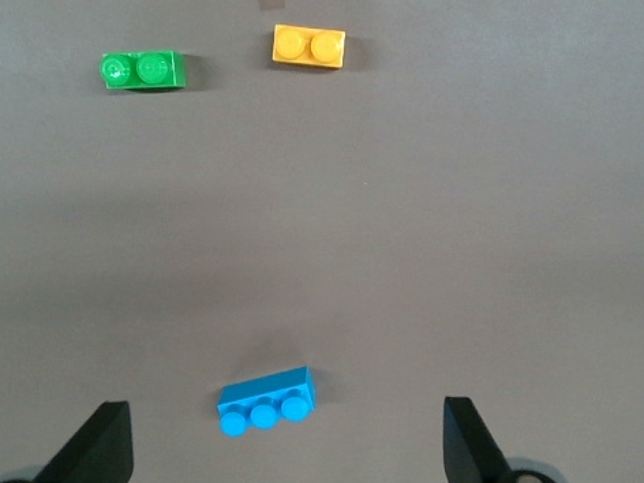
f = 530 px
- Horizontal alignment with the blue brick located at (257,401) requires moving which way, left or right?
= left
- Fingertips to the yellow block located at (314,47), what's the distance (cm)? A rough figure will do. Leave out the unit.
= 36
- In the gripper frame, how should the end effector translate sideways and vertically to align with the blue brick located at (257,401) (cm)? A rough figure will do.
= left by 6, down by 17
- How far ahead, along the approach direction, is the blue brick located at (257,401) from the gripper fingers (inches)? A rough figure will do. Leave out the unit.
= 14
